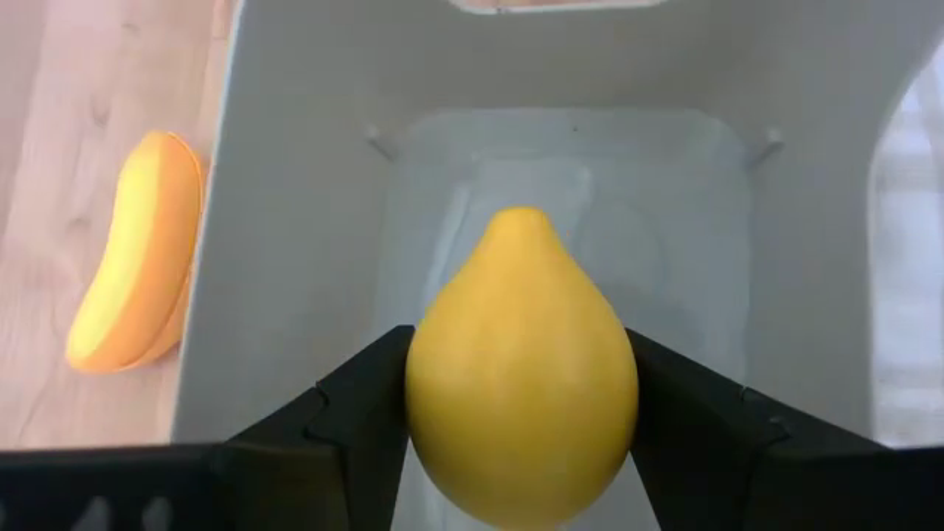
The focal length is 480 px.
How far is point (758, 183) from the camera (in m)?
0.147
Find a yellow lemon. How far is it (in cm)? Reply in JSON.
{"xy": [519, 387], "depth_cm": 7.6}
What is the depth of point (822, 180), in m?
0.132
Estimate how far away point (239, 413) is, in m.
0.112
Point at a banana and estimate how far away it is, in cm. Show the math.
Location: (136, 252)
Edge pixels: (114, 372), (186, 144)
Size in the image = sqrt((186 - 114)**2 + (372 - 144)**2) = 239 px
Real size ~ 8.8 cm
Distance = focal length * real size / size in the image = 480 * 8.8 / 239 = 17.7 cm
